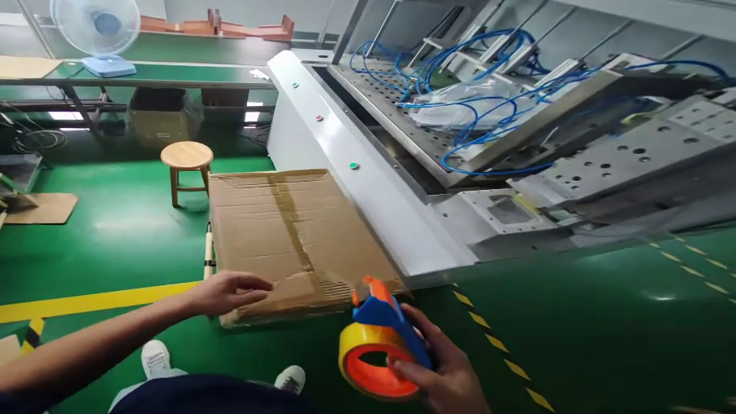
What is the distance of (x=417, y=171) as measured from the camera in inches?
52.94

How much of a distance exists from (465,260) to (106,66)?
1.98 metres

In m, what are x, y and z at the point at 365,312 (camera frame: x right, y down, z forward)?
(-0.005, 0.152, 0.309)

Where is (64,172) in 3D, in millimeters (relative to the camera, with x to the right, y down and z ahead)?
(-2171, -343, 1195)

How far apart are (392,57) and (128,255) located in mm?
2213

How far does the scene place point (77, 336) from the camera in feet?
0.66

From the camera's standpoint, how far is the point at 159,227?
4.422 ft

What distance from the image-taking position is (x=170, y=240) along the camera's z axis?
137.3cm

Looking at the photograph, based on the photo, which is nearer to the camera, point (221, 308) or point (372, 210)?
point (221, 308)

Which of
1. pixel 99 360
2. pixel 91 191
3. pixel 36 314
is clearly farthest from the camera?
pixel 91 191

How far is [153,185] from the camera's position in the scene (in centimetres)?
148.6

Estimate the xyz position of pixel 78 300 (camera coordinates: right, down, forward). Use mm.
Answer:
(-1280, 609, 787)

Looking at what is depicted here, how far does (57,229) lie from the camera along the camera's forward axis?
1.04 m

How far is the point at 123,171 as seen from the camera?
142.0cm

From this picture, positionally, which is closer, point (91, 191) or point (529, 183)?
point (529, 183)

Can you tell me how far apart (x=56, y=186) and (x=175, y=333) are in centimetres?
160.6

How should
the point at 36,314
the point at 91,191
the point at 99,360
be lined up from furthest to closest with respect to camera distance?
1. the point at 91,191
2. the point at 36,314
3. the point at 99,360

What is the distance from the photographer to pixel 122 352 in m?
0.24

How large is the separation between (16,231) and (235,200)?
186.7 centimetres

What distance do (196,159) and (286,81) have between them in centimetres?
69.2

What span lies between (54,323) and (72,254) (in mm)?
624

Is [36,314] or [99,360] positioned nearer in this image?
[99,360]

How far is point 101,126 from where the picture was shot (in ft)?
4.72
